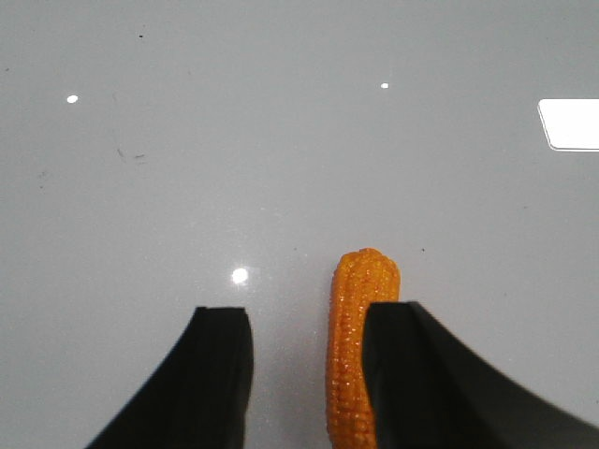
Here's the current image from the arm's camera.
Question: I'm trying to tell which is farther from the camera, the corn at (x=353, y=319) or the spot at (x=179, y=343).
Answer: corn at (x=353, y=319)

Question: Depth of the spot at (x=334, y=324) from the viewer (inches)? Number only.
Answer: 11.4

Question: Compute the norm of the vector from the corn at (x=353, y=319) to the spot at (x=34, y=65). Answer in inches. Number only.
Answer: 20.0

